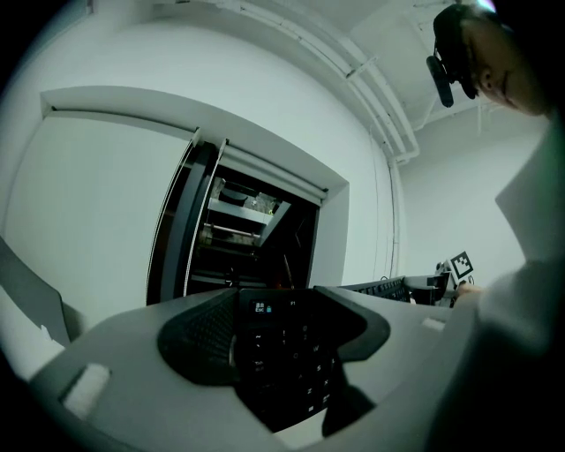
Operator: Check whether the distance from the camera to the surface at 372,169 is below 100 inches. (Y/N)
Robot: Y
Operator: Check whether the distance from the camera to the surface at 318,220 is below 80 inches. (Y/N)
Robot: Y
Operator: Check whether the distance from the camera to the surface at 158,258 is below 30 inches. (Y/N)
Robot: Y
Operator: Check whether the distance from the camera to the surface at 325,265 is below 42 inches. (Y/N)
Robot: Y
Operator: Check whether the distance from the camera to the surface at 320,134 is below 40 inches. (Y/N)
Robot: Y
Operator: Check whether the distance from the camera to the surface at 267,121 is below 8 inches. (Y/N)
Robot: N
